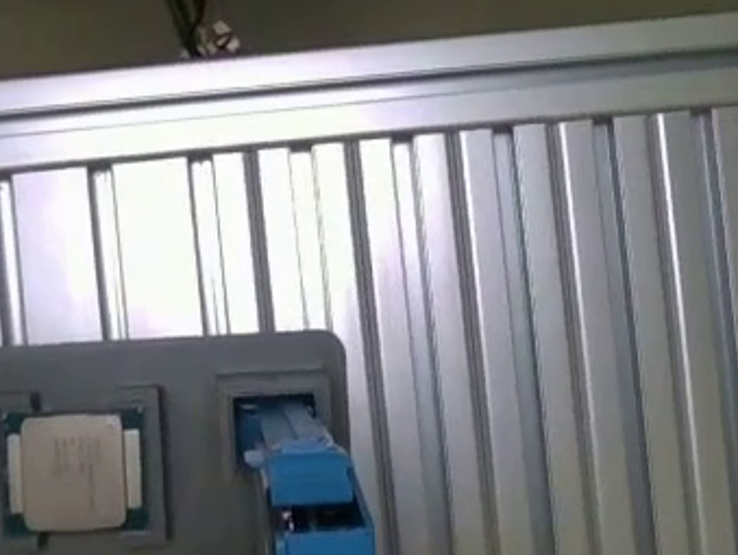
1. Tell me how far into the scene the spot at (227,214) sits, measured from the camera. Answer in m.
0.329
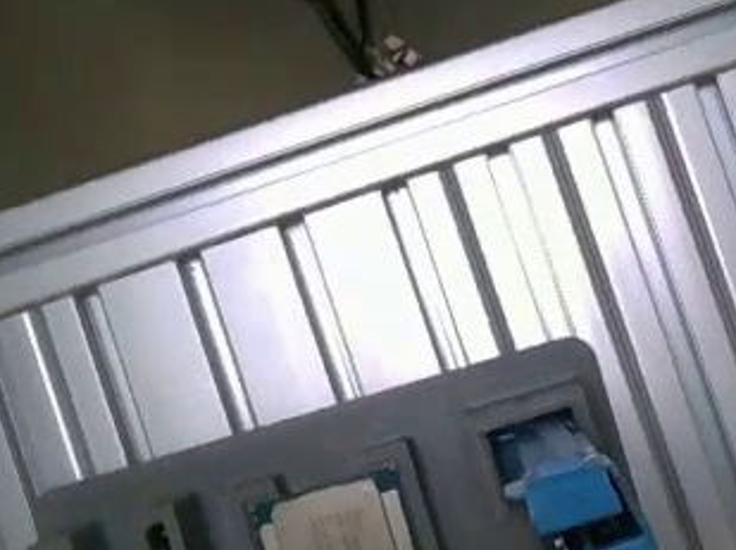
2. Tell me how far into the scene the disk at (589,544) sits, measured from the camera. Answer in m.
0.173
